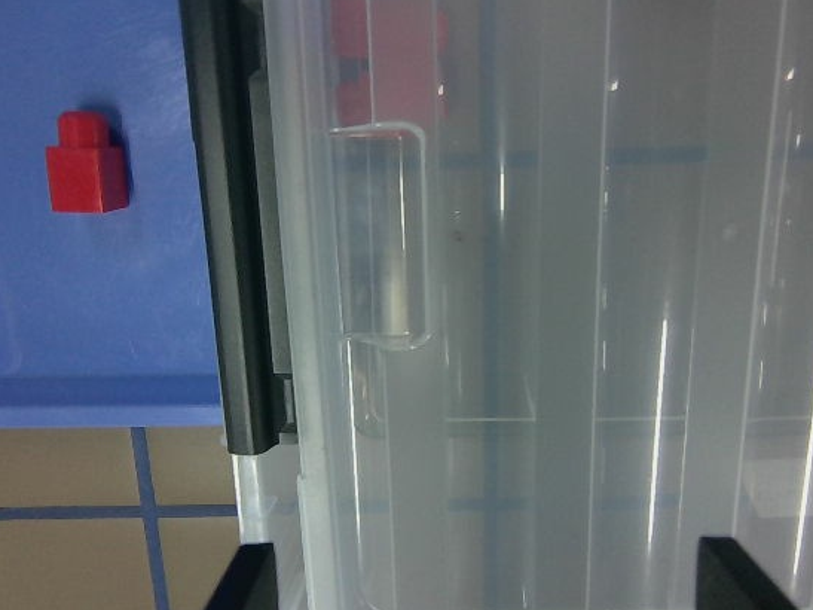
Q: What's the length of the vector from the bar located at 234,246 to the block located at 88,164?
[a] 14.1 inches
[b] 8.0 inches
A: [b] 8.0 inches
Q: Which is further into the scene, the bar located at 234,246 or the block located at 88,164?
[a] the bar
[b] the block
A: [b] the block
